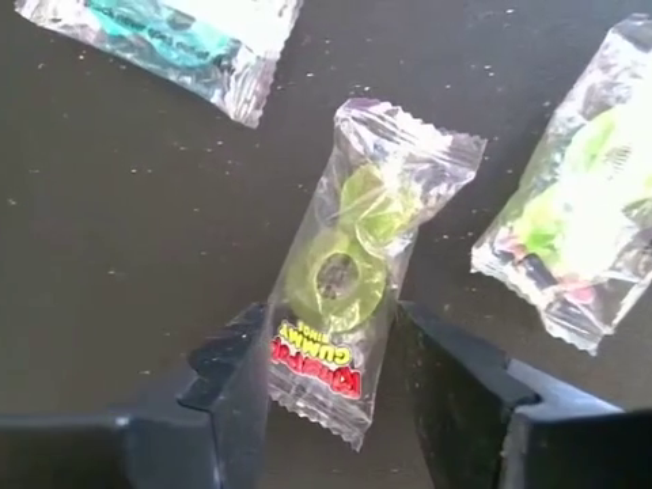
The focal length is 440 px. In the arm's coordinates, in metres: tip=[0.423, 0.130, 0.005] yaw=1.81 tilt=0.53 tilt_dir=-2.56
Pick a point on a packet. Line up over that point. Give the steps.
Packet: at (402, 163)
Going straight down, the gripper lands at: (340, 319)
Error right in the image ~ 0.016 m
Error up in the image ~ 0.035 m
Image right, in the arm's axes = (cos(yaw), sin(yaw)) = (cos(1.81), sin(1.81)) = (-0.237, 0.972)
Image up, in the arm's axes = (-sin(yaw), cos(yaw)) = (-0.972, -0.237)
Move = error right * image right + error up * image up = 0.016 * (-0.237, 0.972) + 0.035 * (-0.972, -0.237) = (-0.038, 0.007) m
Target = tip + move = (0.423, 0.130) + (-0.038, 0.007) = (0.385, 0.137) m
Distance to move = sqrt((-0.038)**2 + 0.007**2) = 0.039 m
Already lined up (within 0.02 m)? 0.039 >= 0.02, so no
